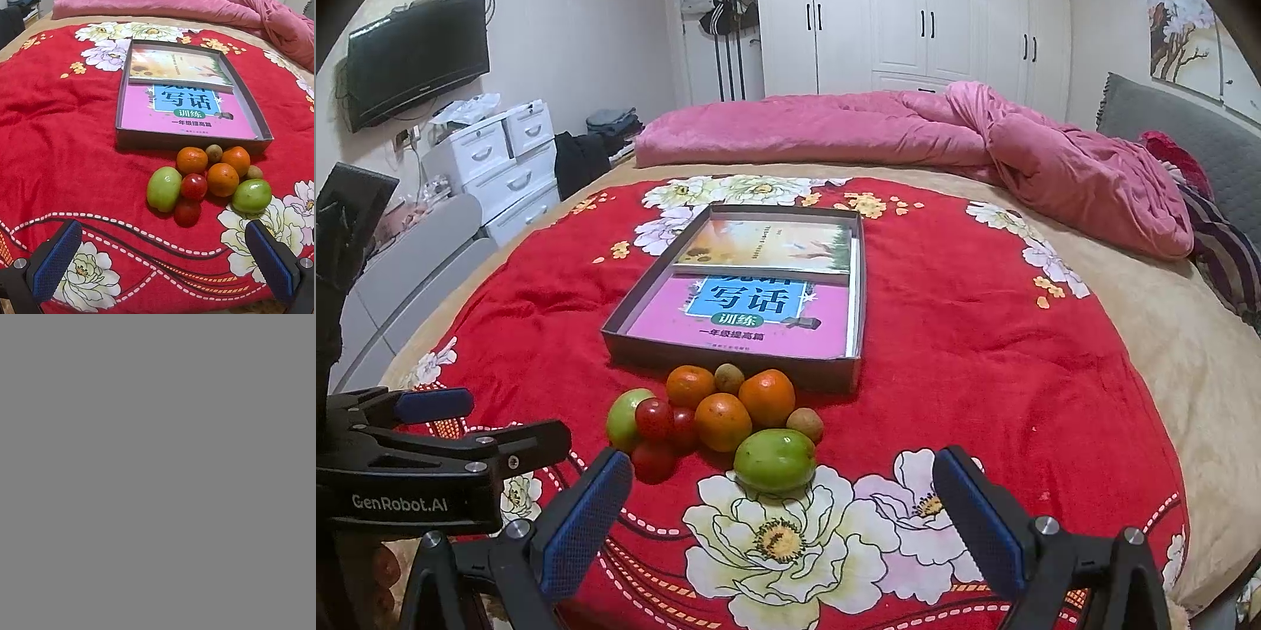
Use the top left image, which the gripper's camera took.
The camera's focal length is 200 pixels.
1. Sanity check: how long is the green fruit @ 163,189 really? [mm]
52 mm
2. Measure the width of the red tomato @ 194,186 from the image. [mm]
29 mm
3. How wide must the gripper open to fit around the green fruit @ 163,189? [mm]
36 mm
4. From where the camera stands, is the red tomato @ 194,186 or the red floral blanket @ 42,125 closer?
The red tomato
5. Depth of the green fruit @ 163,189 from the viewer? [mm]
210 mm
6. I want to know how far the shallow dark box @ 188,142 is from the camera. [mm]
251 mm
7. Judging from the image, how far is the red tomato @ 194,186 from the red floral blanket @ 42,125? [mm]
232 mm
